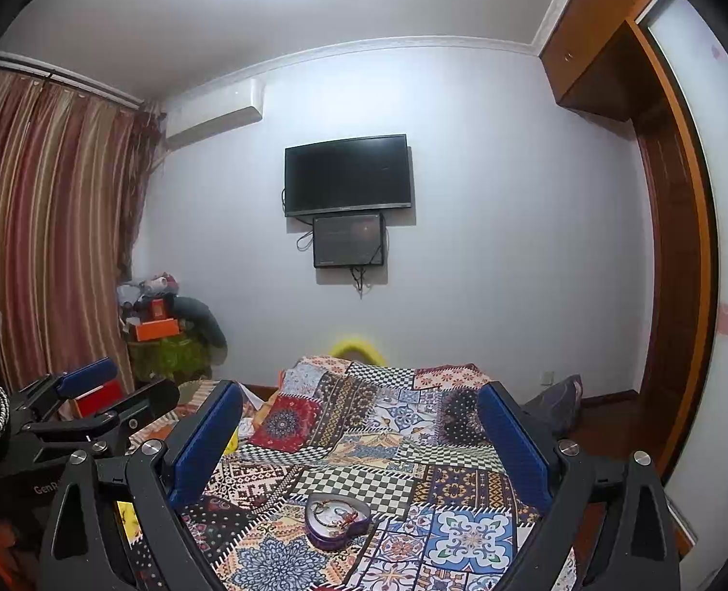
Of the spot at pixel (544, 281) and the spot at pixel (251, 408), the more distant from the viewpoint is the spot at pixel (544, 281).
The distance of the spot at pixel (266, 308) from the spot at pixel (446, 137) is about 152 cm.
Straight-line distance, the spot at pixel (310, 204) to the spot at pixel (255, 484): 148 cm.
